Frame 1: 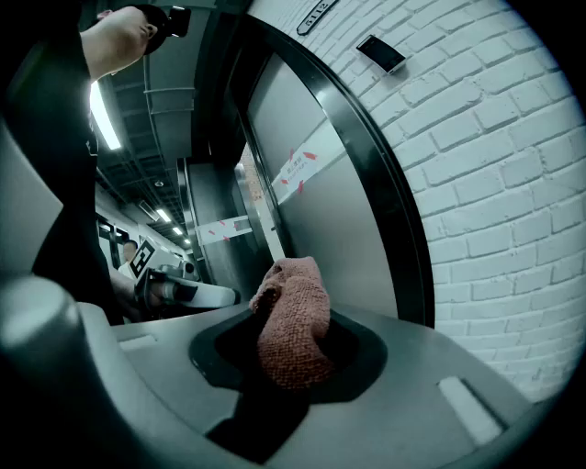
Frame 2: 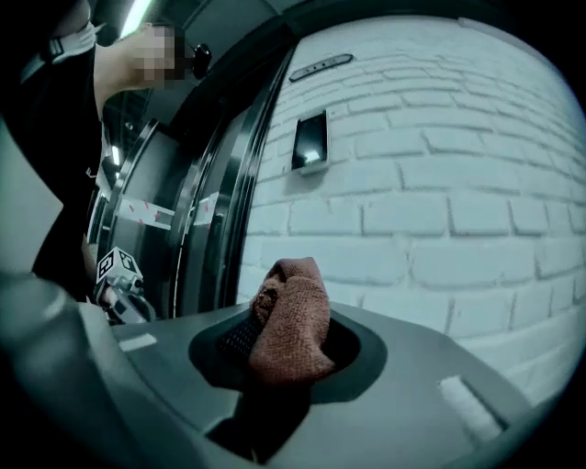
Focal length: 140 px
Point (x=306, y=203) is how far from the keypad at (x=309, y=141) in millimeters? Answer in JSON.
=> {"estimate_mm": 120}
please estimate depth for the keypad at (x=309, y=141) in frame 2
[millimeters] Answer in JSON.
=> {"estimate_mm": 230}
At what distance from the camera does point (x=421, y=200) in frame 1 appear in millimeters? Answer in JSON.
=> {"estimate_mm": 265}
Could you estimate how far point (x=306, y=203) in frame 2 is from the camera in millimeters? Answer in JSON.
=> {"estimate_mm": 239}
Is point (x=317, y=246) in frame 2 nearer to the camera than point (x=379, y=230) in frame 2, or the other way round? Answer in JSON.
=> {"estimate": "point (x=379, y=230) in frame 2"}
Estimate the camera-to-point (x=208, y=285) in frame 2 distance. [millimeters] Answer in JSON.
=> {"estimate_mm": 266}
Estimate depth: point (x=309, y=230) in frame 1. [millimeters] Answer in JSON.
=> {"estimate_mm": 915}
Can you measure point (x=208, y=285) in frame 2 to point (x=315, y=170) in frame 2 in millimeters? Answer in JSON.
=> {"estimate_mm": 315}
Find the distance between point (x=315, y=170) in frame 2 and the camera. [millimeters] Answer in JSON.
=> {"estimate_mm": 217}
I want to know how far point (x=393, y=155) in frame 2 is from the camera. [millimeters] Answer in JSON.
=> {"estimate_mm": 174}
